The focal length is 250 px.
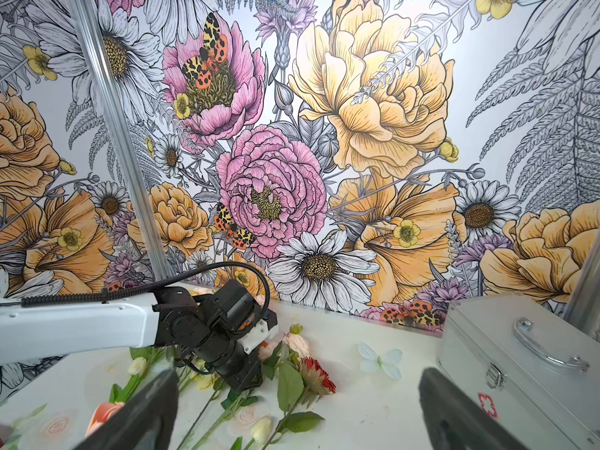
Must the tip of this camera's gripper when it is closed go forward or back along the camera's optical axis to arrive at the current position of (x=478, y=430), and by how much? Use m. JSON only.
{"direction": "back", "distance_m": 0.030}

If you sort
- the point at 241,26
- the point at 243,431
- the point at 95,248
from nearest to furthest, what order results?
the point at 243,431 < the point at 241,26 < the point at 95,248

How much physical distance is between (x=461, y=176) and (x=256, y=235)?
0.548 meters

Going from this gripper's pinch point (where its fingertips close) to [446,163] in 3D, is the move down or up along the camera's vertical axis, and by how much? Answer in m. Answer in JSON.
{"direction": "up", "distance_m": 0.174}

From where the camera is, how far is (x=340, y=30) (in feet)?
1.718

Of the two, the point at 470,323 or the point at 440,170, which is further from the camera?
the point at 440,170

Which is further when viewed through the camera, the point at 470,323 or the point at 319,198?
the point at 319,198

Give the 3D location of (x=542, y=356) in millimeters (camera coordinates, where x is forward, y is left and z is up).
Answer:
(374, -367, -185)

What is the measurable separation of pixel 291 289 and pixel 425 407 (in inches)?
28.86

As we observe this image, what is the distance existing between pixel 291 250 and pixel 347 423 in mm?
420

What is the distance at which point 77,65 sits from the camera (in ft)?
2.256

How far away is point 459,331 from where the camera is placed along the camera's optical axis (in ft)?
1.574

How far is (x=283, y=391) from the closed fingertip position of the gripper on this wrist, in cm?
46.7

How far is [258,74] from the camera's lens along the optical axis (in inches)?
23.99

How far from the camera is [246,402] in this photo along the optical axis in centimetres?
48.9

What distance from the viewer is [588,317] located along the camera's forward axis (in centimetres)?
49.6

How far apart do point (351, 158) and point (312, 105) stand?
0.145 meters

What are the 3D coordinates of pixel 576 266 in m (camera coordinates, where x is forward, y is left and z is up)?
(0.516, -0.568, -0.080)

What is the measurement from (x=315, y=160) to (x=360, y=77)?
0.190 metres

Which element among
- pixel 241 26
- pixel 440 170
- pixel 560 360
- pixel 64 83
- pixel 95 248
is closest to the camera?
pixel 560 360

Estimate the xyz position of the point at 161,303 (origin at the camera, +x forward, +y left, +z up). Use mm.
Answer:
(342, 190, -102)

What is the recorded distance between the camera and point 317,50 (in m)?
0.551

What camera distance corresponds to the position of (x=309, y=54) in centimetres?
55.8

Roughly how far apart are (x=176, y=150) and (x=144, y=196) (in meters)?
0.233

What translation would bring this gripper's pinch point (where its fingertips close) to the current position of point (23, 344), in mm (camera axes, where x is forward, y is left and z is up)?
(169, 295, -64)

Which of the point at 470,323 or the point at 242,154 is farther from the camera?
the point at 242,154

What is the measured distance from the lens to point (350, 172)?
2.007 feet
